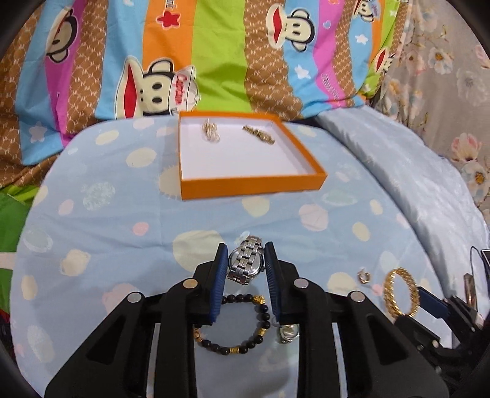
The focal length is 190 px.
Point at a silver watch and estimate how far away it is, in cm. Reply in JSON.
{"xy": [246, 263], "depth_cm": 11.9}
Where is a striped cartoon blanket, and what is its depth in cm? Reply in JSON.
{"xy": [214, 61], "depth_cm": 38.2}
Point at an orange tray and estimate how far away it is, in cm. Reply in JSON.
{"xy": [251, 184], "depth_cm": 22.8}
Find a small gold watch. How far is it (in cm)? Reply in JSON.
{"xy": [259, 135], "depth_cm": 35.4}
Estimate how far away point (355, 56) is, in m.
0.542
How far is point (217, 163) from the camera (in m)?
0.276
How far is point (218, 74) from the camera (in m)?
0.407
